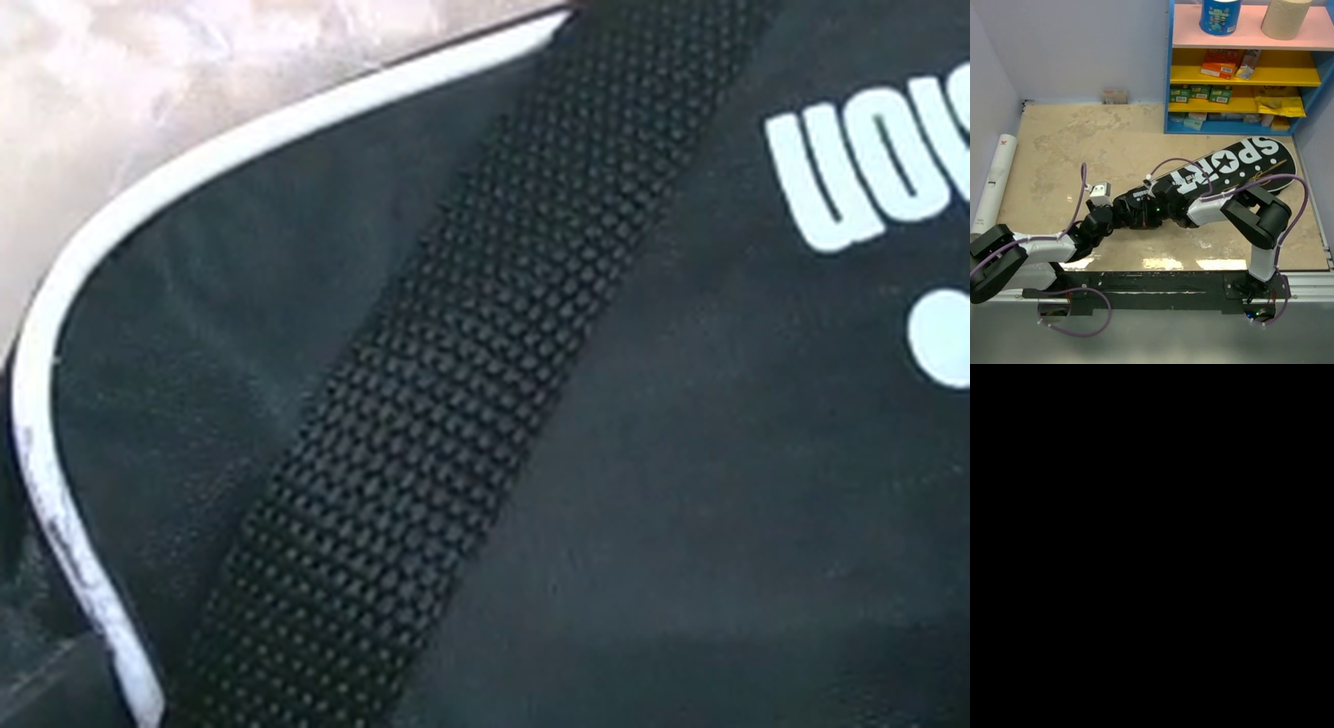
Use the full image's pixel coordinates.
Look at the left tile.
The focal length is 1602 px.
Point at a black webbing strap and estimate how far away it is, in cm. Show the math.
Location: (418, 443)
Endpoints: (343, 361), (526, 460)
Size in the image = √((526 − 343)² + (460 − 361)²) = 208 px
True size ≈ 1.9 cm
Distance from the camera = focal length × true size / size in the image = 1602 × 1.9 / 208 = 14.6 cm
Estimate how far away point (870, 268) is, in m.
0.17
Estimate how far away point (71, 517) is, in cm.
13.7
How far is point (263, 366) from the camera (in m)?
0.14
